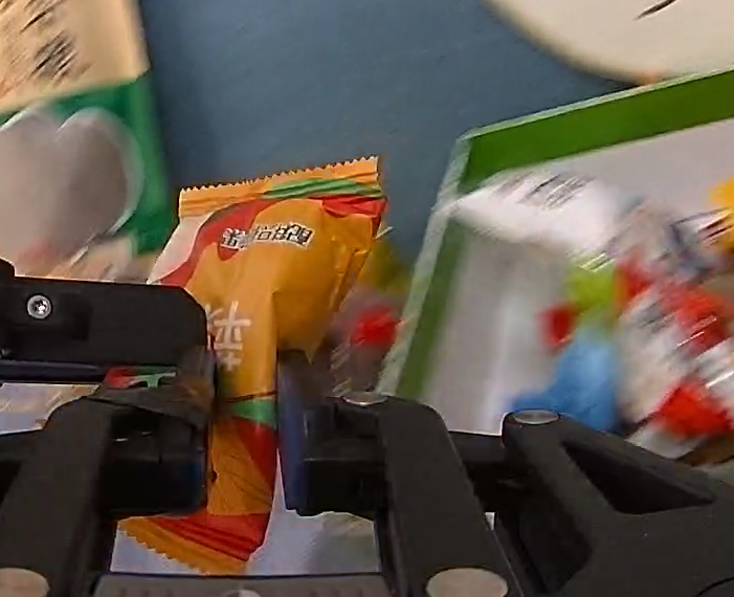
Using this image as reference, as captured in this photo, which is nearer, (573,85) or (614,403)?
(614,403)

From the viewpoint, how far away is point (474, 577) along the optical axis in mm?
65

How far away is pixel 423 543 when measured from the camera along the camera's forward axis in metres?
0.07

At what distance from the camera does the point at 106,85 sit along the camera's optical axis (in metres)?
0.37

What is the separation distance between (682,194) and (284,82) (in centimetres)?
20.4

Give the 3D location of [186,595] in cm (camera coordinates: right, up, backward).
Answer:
(-1.4, -2.5, -6.0)

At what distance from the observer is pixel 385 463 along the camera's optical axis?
8.6 cm

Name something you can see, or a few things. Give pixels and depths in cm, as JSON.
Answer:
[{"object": "green box", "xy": [710, 111], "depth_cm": 31.0}]

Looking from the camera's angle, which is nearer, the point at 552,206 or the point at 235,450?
the point at 235,450

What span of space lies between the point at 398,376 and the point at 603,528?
168 millimetres

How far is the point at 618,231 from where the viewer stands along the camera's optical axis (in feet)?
0.81

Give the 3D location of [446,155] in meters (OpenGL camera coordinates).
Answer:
(0.039, 0.069, -0.376)

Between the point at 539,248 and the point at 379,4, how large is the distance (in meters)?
0.16

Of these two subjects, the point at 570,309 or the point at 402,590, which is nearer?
the point at 402,590

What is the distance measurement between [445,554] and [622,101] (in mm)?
291

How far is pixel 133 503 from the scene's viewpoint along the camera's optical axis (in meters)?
0.09

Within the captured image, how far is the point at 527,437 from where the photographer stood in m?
0.09

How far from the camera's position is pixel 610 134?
1.078ft
